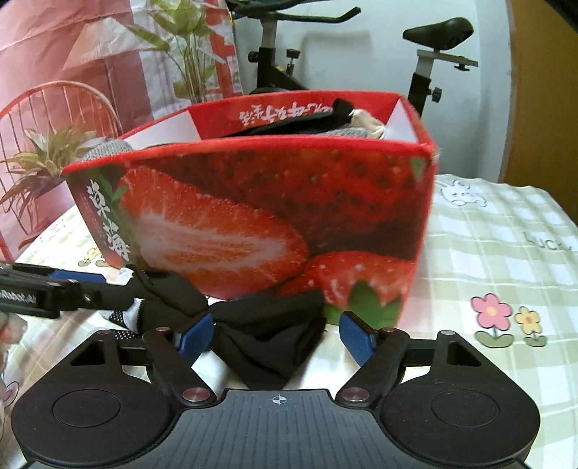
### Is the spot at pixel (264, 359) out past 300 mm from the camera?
no

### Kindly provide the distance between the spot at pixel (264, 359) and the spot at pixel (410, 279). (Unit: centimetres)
They're about 8.9 cm apart.

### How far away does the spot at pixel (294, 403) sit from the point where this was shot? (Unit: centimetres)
Maybe 5.5 cm.

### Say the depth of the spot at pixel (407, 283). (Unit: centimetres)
Estimated at 13.6 cm.

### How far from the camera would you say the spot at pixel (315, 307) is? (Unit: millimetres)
Roughly 149 mm from the viewpoint.

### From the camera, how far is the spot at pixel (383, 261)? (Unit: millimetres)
It's about 132 mm away.

